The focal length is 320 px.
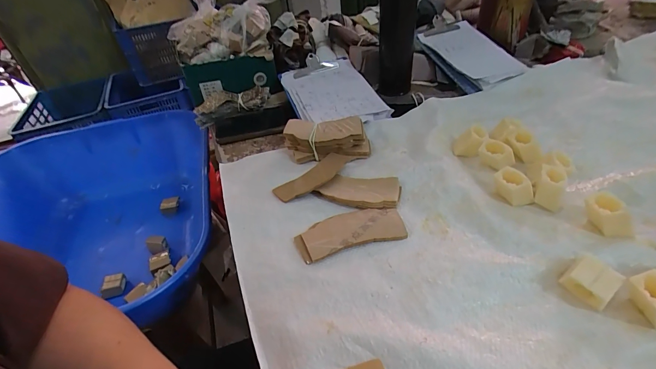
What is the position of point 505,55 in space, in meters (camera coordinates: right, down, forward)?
(0.361, -0.261, 0.648)

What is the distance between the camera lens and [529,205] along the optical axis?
1.239 feet

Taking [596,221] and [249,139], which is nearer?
[596,221]

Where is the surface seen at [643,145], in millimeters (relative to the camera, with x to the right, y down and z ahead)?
(436, -54, 440)

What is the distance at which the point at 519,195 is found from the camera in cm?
36.8

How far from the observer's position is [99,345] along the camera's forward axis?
22.7cm

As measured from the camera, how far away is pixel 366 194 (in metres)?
0.395

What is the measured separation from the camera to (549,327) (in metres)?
0.268

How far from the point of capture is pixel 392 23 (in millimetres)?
654

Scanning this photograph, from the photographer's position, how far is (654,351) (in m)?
0.246

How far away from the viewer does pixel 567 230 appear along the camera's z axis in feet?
1.097

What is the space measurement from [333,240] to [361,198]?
0.237 ft

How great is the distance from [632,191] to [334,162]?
1.186 feet

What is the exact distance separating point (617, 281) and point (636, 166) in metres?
0.232

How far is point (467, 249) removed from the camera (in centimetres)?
33.3

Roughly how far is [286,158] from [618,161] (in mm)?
451

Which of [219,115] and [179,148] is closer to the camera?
[219,115]

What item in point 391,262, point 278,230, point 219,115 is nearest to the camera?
point 391,262

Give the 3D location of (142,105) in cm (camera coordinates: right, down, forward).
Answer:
(-96.7, -41.5, 166.6)

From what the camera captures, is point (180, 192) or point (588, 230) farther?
point (180, 192)

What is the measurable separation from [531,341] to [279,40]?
1.974 feet

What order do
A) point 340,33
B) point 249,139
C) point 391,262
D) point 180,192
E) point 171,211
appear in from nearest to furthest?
1. point 391,262
2. point 249,139
3. point 340,33
4. point 171,211
5. point 180,192

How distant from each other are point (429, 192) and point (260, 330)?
0.247 metres
